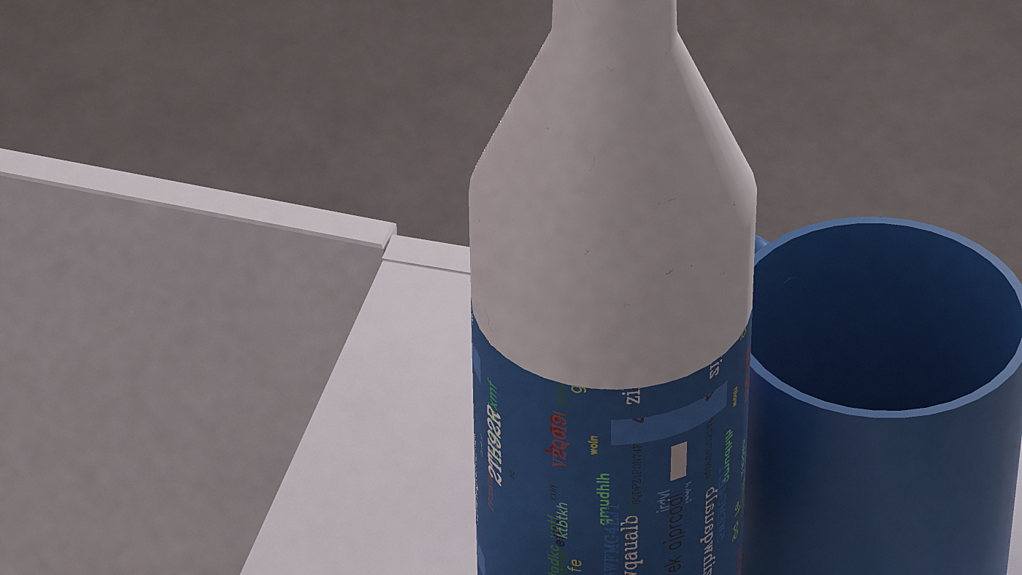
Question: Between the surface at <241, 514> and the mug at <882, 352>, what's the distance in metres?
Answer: 0.31

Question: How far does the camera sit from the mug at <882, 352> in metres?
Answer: 1.12

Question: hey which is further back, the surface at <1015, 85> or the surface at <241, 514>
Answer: surface at <1015, 85>

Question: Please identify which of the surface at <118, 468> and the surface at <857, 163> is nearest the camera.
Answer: surface at <118, 468>

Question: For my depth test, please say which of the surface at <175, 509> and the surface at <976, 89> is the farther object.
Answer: surface at <976, 89>

